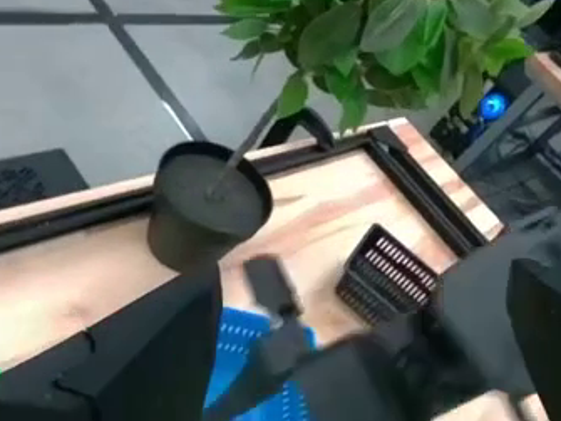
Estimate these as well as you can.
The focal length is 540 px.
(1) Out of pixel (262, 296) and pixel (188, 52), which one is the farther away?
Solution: pixel (188, 52)
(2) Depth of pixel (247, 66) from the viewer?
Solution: approx. 2.54 m
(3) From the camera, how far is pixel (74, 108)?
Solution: approx. 1.86 m
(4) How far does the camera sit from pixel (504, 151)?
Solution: approx. 2.95 m
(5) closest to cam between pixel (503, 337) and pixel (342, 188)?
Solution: pixel (503, 337)
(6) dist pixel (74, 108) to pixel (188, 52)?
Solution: approx. 0.69 m
